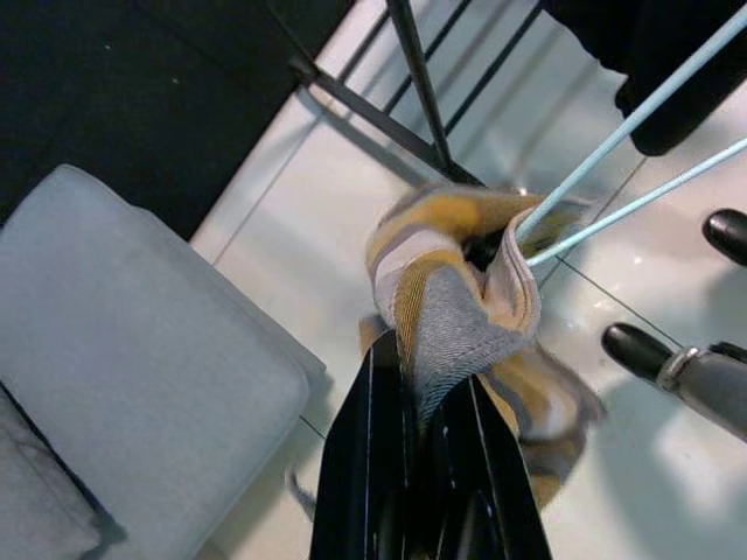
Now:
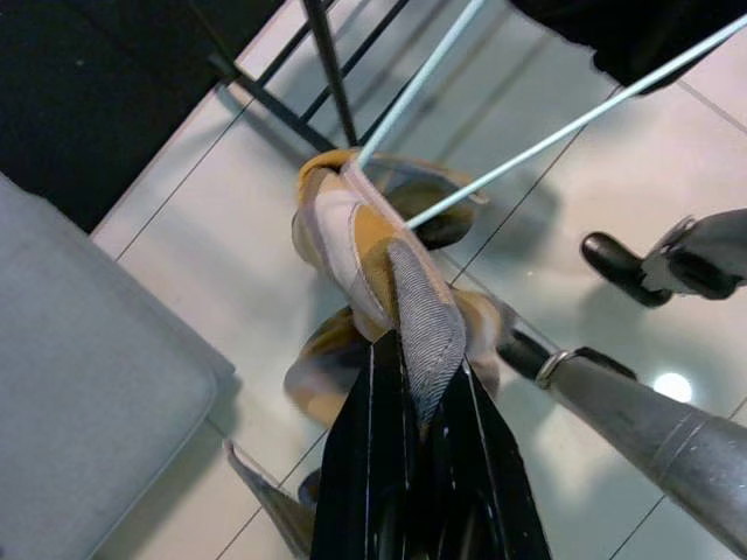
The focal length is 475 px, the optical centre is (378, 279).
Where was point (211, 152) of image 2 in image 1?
[296, 154]
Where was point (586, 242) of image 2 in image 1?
[710, 221]
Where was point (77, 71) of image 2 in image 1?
[173, 90]
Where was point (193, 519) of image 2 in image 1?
[293, 515]
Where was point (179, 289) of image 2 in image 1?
[271, 291]
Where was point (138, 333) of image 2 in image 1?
[233, 334]
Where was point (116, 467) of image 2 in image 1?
[218, 463]
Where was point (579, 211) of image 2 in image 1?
[699, 187]
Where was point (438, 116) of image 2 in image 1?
[527, 95]
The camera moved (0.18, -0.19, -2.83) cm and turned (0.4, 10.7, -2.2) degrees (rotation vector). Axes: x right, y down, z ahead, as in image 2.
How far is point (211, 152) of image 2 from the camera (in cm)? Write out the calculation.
Same point in image 1: (296, 154)
Lens distortion: small
Corrected for the turn = (296, 154) rotated by (-0.4, -10.7, 2.2) degrees = (206, 146)
Shift in y = 146 − 152 = -6 px, too small to triangulate
Estimated depth ≈ 95.5 cm
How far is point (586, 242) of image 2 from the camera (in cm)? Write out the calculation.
Same point in image 1: (710, 221)
Lens distortion: small
Corrected for the turn = (710, 221) rotated by (-0.4, -10.7, 2.2) degrees = (593, 240)
Shift in x = 593 − 586 = 7 px, too small to triangulate
Estimated depth ≈ 92.9 cm
